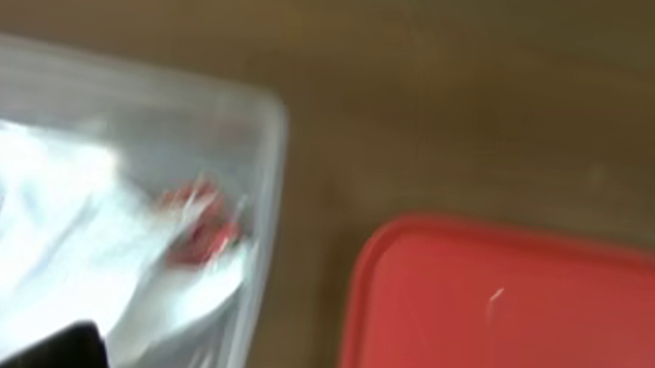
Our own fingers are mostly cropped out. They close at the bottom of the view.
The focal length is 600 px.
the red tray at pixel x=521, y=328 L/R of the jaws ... right
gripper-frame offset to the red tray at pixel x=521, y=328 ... right by 8.4 cm, down by 22.9 cm, forward by 24.9 cm
